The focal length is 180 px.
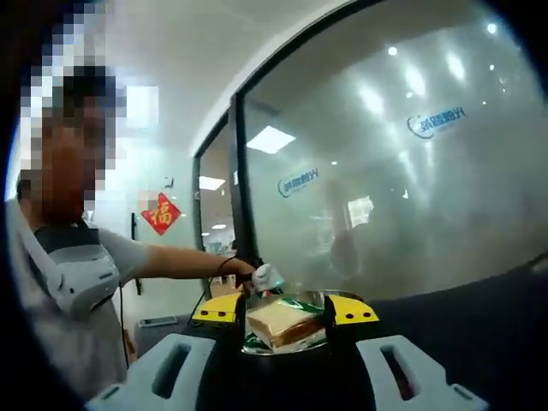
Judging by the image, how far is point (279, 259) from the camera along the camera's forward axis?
0.890 metres

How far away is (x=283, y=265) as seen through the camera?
2.843 ft

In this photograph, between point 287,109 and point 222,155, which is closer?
point 287,109

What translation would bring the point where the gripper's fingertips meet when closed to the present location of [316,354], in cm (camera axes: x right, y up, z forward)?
(2.6, -10.2, 2.2)

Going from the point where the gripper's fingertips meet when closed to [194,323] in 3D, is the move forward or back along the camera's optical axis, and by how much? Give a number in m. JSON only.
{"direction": "back", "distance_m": 0.061}

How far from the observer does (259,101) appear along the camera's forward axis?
107.4 cm

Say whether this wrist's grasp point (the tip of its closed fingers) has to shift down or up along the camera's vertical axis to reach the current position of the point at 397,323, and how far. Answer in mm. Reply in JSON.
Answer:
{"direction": "down", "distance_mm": 215}

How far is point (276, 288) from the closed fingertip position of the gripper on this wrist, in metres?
0.396

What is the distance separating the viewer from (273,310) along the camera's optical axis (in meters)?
0.255

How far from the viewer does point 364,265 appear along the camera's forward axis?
57.8 cm

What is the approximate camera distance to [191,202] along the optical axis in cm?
176.0

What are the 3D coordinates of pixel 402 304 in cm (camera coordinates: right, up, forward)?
(35.9, -28.3, 40.2)

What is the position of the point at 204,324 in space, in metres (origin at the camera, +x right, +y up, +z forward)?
(-0.037, -0.054, 0.068)

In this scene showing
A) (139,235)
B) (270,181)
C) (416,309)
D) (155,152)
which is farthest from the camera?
(155,152)

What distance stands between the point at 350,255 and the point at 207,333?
637 millimetres

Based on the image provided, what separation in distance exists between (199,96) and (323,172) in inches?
58.06

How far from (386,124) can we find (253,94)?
1.018 meters

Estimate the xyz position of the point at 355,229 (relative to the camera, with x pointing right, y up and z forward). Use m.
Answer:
(0.263, -0.068, 0.611)

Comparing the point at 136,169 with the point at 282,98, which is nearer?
the point at 282,98

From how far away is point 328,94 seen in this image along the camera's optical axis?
2.264ft

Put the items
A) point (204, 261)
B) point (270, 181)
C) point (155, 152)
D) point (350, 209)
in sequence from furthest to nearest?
1. point (155, 152)
2. point (270, 181)
3. point (350, 209)
4. point (204, 261)

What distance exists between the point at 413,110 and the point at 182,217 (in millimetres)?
1965

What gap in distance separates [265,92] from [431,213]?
1.170 m

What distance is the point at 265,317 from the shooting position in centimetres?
23.3

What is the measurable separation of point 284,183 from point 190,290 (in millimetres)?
1429

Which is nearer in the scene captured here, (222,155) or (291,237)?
(291,237)

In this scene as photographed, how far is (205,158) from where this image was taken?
1.782 m
